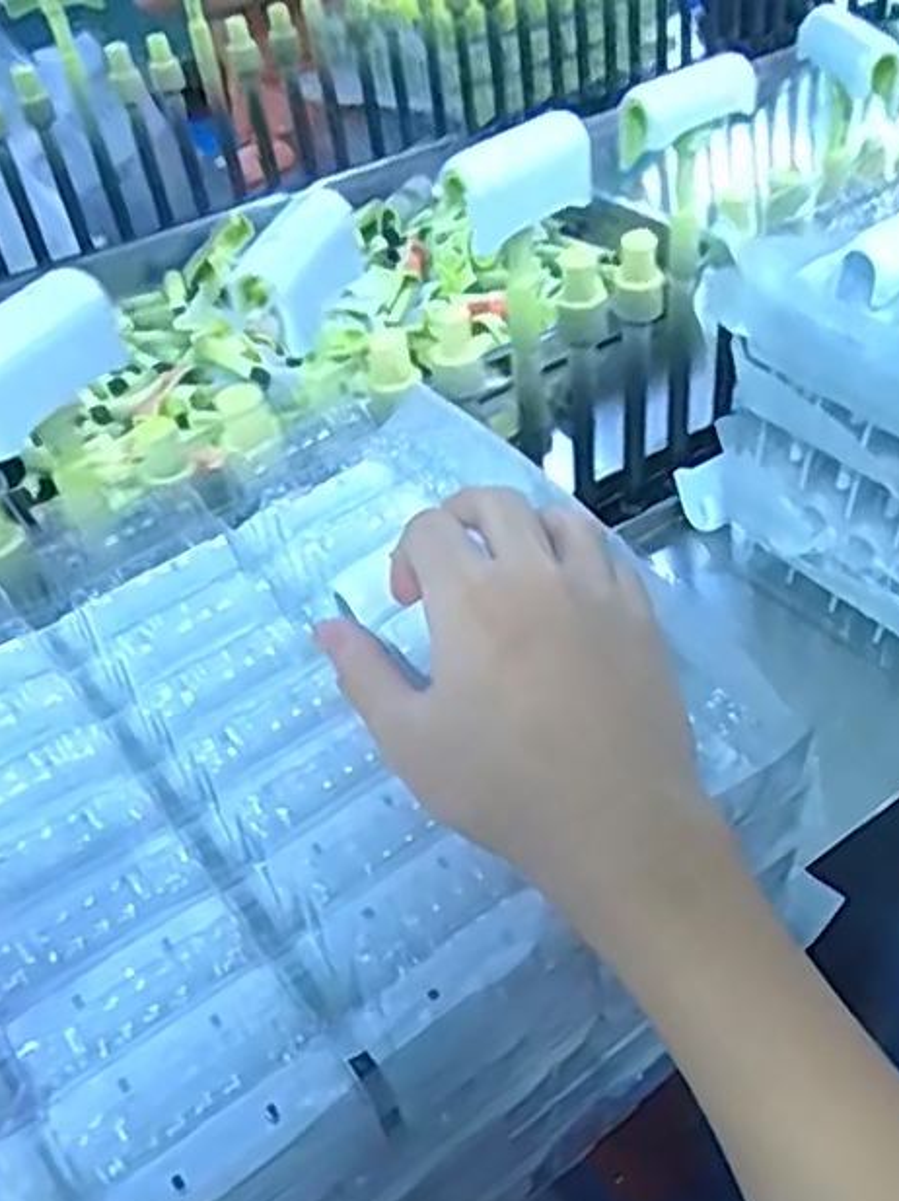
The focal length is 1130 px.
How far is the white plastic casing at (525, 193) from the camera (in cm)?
51.3
